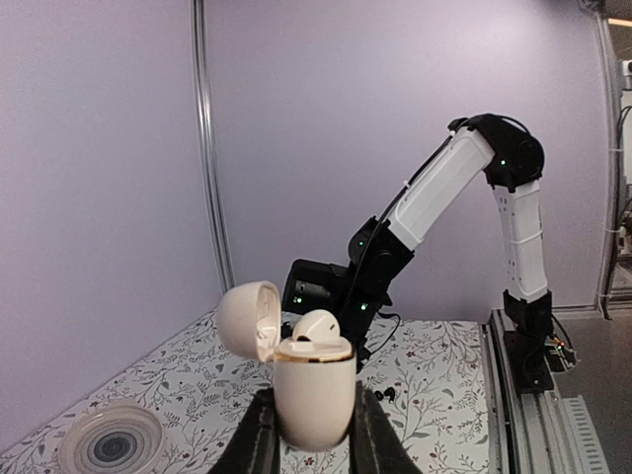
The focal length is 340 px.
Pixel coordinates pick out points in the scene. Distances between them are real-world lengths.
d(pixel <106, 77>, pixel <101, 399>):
65.9 cm
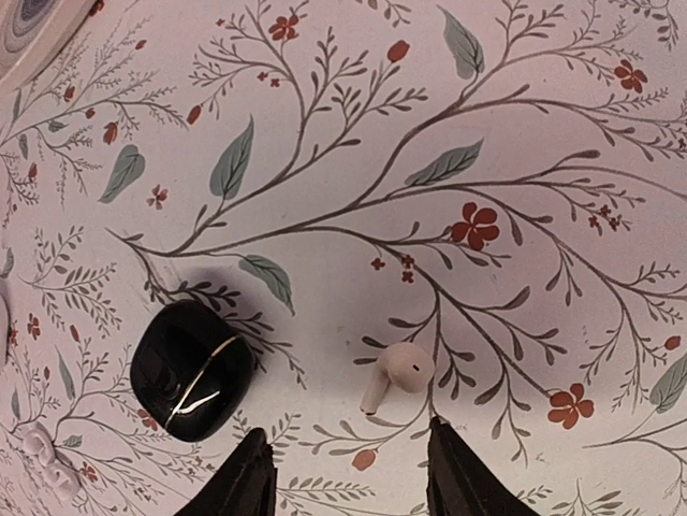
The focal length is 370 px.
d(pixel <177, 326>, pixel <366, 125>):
9.5 cm
